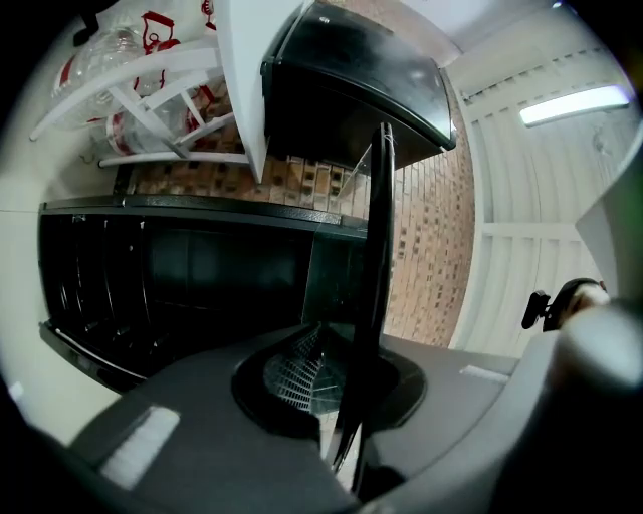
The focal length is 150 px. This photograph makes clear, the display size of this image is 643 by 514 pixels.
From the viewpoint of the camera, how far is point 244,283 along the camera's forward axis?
48.4 centimetres

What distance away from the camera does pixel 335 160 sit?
1.677ft

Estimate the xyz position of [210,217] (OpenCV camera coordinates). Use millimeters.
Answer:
(-157, -51, 180)

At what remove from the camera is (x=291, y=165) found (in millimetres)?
542

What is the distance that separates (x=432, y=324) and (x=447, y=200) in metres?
0.92

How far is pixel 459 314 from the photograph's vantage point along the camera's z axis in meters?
1.08

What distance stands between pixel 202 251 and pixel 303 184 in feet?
1.46

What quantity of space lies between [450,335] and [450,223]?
3.506ft

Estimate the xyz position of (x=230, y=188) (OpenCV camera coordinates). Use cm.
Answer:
(-34.3, -24.5, 48.6)

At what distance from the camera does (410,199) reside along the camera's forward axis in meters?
0.74

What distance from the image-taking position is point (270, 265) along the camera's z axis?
0.51m

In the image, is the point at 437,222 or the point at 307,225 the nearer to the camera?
the point at 307,225

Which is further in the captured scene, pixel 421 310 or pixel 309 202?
pixel 421 310

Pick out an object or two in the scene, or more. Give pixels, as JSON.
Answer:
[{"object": "shelf", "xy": [191, 100]}]

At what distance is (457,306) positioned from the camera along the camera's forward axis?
1045 mm

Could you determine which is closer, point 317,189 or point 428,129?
point 428,129

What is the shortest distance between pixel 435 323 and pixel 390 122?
4.270ft

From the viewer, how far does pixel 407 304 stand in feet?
2.67
